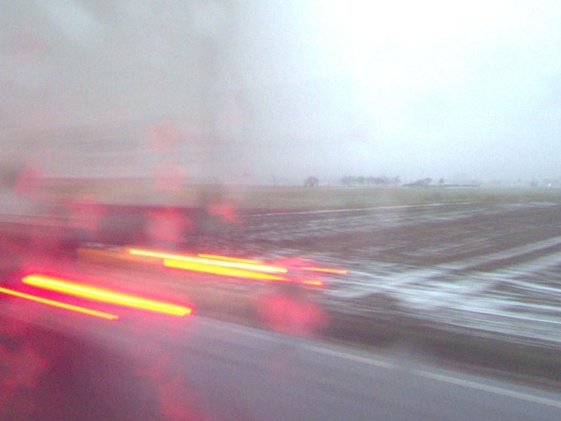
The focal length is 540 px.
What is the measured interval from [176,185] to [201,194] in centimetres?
41

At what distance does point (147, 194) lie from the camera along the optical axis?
105 inches

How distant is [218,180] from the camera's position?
7.97ft

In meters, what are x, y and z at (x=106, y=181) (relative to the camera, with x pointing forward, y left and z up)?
(2.78, 0.92, 0.15)

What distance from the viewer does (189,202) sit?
2.59 meters

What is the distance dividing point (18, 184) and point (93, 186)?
72cm

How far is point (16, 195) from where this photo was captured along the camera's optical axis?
10.5 feet

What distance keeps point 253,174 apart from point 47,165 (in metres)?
1.46

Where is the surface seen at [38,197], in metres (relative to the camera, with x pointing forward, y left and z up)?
(3.09, 1.45, 0.07)

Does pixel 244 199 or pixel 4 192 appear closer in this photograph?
pixel 244 199

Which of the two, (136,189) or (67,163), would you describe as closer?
(136,189)

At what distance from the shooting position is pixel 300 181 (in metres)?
2.21

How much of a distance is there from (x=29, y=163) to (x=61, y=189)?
33 centimetres

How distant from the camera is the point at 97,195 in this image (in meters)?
2.84

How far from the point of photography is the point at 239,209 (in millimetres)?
2419

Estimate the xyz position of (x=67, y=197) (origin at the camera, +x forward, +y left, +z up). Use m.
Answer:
(2.96, 1.21, 0.07)

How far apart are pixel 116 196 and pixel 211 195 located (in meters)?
0.66

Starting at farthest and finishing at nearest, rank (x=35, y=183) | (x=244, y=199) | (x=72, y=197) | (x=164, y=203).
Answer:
(x=35, y=183) > (x=72, y=197) > (x=164, y=203) > (x=244, y=199)

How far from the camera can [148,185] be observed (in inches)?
104

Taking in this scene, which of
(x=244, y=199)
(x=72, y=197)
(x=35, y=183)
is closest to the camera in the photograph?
(x=244, y=199)

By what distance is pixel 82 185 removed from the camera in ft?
9.59

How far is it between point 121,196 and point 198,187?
0.54 metres

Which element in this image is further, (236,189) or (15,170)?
(15,170)
